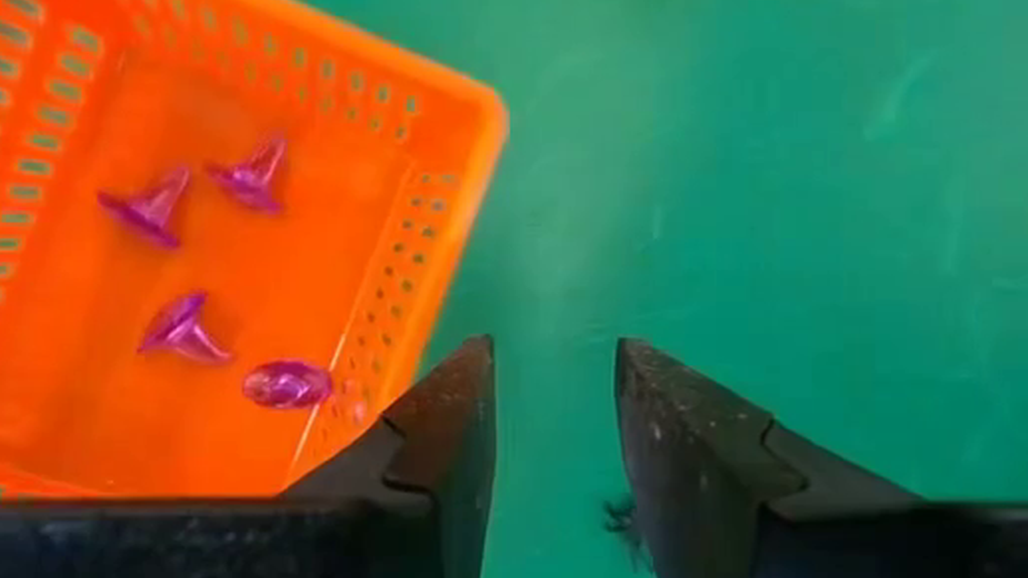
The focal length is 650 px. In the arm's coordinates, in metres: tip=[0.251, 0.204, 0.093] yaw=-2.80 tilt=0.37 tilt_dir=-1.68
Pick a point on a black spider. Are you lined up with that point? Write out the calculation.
Black spider: pixel (616, 525)
Going straight down, the gripper lands at: (482, 306)
Offset right in the image ≈ 0.046 m
Offset up in the image ≈ -0.076 m
Image right, in the arm's axes = (cos(yaw), sin(yaw)) = (cos(-2.80), sin(-2.80)) = (-0.942, -0.335)
Image up, in the arm's axes = (-sin(yaw), cos(yaw)) = (0.335, -0.942)
Move = offset right * image right + offset up * image up = 0.046 * (-0.942, -0.335) + (-0.076) * (0.335, -0.942) = (-0.069, 0.056) m
New position = tip + move = (0.251, 0.204) + (-0.069, 0.056) = (0.182, 0.260) m
Length of the move = sqrt((-0.069)^2 + 0.056^2) = 0.089 m
Lined up (within 0.02 m)? 0.089 >= 0.02, so no
